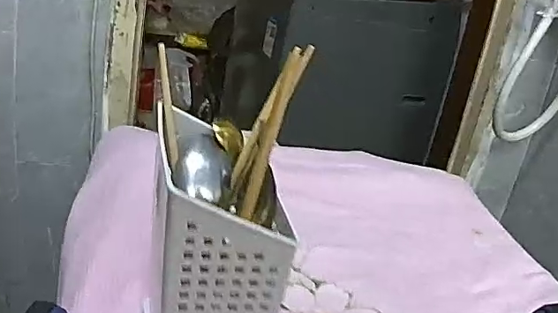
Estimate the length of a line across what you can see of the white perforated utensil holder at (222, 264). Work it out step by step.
Physical size ≈ 7.2 cm
Opposite edges: (160, 270), (288, 275)
Apparent size = √((288 − 160)² + (275 − 270)²) = 128 px
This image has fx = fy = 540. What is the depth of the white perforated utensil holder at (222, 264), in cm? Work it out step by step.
Distance = focal length × physical size / apparent size = 540 × 7.2 / 128 = 30.4 cm
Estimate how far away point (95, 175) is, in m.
0.560
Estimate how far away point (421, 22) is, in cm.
135.7
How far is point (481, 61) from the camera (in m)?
1.060
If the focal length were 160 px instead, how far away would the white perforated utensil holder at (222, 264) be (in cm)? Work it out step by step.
Distance = focal length × physical size / apparent size = 160 × 7.2 / 128 = 9.0 cm
